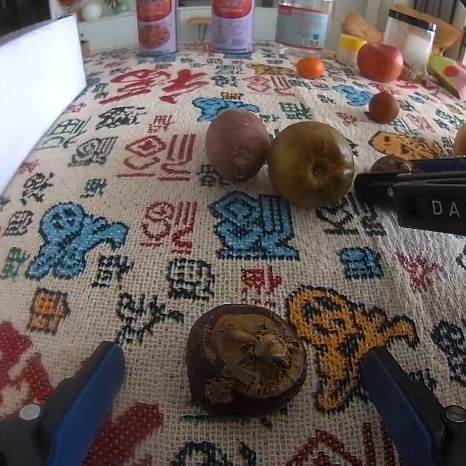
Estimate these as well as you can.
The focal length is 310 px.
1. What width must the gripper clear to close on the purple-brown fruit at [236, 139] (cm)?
Looks like 3.7 cm.
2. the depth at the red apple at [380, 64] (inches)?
It's 13.5 in away.
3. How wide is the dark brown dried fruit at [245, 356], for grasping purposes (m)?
Around 0.040 m, I'd say.
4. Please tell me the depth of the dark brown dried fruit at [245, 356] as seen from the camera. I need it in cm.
Depth: 9.5 cm.
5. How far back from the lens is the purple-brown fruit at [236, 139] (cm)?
16.2 cm.
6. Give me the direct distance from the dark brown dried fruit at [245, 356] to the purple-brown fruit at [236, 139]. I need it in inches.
Roughly 4.6 in in a straight line.
